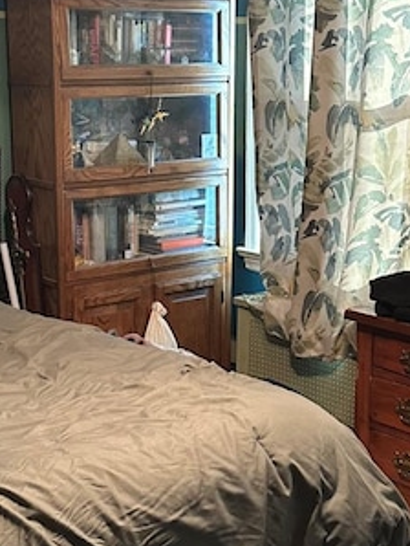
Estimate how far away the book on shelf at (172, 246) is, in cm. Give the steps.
Opposite edges: (140, 248), (211, 243)
Real span ≈ 28.6 cm
Span in the image = sqrt((211 - 140)^2 + (248 - 243)^2) = 71 px
Focal length ≈ 1100 px
Depth = focal length * real span / span in the image = 1100 * 28.6 / 71 = 443.1 cm
